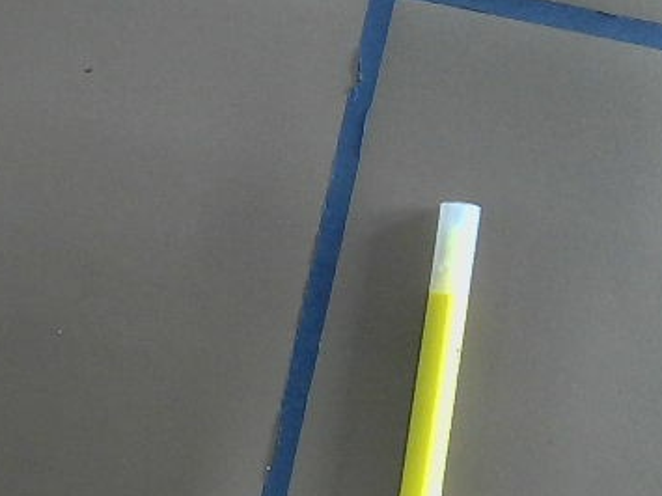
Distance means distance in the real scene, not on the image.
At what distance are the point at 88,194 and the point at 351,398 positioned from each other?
0.133 m

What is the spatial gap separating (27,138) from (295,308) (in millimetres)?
128

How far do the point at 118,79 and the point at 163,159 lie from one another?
0.037 m

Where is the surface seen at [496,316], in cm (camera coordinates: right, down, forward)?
(6.6, 2.7, 34.4)

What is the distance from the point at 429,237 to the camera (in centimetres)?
34.6

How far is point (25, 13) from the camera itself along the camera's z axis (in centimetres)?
34.9

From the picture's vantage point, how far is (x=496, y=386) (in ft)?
1.120

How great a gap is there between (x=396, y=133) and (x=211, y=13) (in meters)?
0.088

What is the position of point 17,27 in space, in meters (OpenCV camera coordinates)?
(-0.126, -0.089, 0.349)

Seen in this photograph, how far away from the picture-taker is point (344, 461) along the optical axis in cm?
33.8

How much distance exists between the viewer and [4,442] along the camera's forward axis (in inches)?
13.23

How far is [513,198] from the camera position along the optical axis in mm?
347

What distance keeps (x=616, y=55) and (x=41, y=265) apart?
244 mm

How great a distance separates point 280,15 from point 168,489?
0.638 feet

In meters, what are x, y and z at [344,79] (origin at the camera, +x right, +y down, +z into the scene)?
(0.005, -0.067, 0.350)

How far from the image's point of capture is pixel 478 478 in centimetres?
33.9

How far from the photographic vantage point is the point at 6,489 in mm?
335

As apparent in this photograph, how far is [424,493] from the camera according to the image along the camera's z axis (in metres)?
0.326
